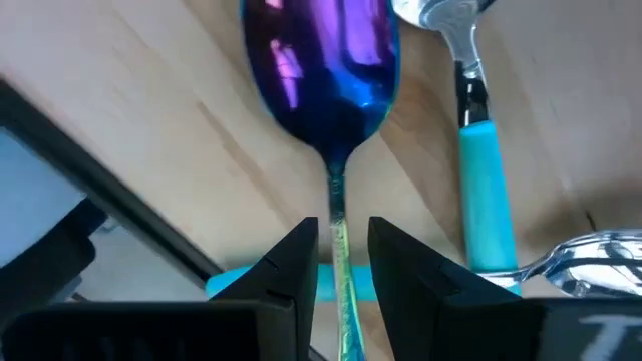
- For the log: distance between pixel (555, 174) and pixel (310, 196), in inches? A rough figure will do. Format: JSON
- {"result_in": 3}
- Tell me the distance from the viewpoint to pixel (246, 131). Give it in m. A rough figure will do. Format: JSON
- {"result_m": 0.12}
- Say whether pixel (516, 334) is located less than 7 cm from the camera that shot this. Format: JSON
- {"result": true}
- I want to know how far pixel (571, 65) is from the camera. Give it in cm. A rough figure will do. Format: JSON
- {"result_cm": 9}
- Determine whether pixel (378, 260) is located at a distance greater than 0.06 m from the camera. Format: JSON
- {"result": true}
